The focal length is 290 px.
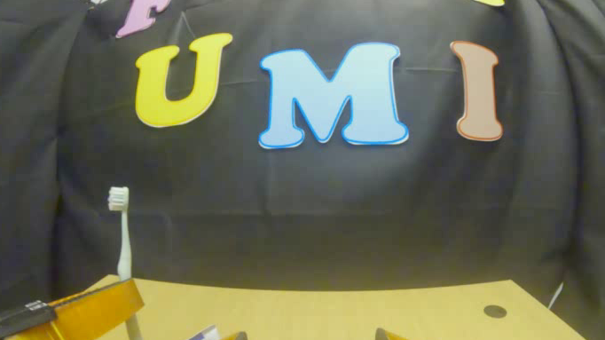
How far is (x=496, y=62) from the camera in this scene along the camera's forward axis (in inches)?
23.01

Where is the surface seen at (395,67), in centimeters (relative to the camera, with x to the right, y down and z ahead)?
(21.7, -29.3, 63.4)

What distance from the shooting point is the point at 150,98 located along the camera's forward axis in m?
0.734

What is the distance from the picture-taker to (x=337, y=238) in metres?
0.650

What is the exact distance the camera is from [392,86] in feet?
2.076

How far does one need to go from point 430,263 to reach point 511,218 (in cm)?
25.6

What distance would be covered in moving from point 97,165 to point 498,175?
45.68 inches

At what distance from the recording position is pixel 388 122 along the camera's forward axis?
63.1 centimetres

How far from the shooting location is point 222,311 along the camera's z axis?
0.481 metres

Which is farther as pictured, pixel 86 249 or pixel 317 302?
pixel 86 249

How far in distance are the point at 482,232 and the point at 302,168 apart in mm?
478

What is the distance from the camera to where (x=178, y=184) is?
2.351 ft

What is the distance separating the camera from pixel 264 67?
0.692 metres

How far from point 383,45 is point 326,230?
0.545 m

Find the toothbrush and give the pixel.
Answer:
(124, 253)

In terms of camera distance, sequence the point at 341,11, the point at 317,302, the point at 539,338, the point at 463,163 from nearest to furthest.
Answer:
1. the point at 539,338
2. the point at 317,302
3. the point at 463,163
4. the point at 341,11

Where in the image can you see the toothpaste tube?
[200,337]

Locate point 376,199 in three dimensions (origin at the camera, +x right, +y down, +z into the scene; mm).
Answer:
(170, 73, 635)

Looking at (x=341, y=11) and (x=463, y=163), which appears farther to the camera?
(x=341, y=11)
